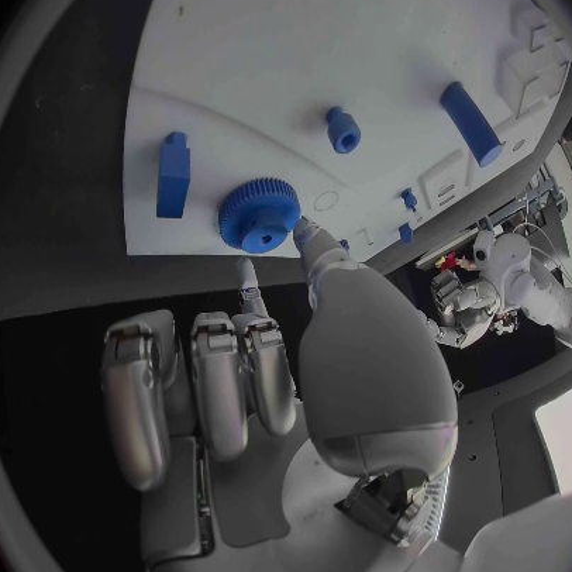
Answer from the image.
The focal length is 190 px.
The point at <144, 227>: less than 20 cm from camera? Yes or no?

Yes.

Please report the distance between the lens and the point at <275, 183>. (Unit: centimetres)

Roughly 11.3 cm.

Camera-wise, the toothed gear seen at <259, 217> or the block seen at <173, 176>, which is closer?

The block.

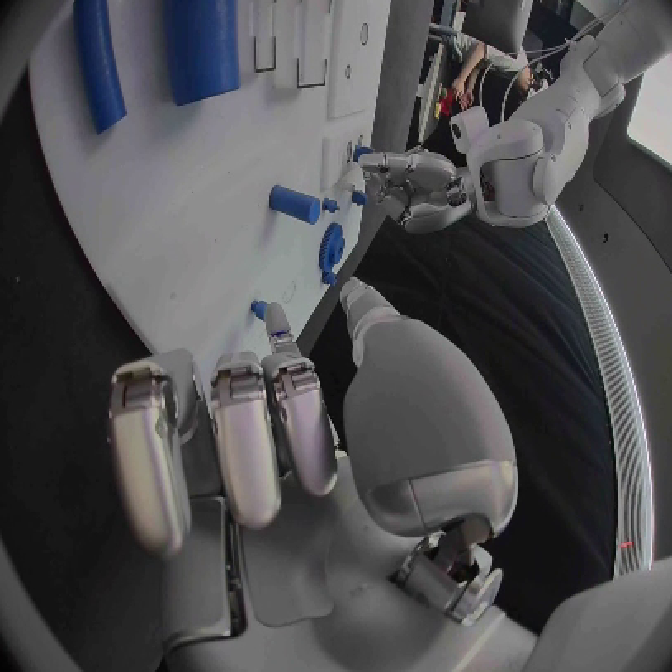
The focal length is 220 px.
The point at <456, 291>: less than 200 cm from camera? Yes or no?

Yes.

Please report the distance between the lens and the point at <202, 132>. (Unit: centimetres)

Roughly 8.7 cm.

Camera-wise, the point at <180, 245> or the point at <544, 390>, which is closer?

The point at <180, 245>.

